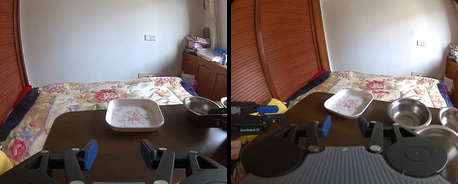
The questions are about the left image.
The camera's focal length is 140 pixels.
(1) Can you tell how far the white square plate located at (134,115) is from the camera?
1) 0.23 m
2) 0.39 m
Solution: 2
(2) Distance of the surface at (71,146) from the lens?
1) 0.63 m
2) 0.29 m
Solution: 2
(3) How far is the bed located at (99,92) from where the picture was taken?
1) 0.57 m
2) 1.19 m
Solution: 2
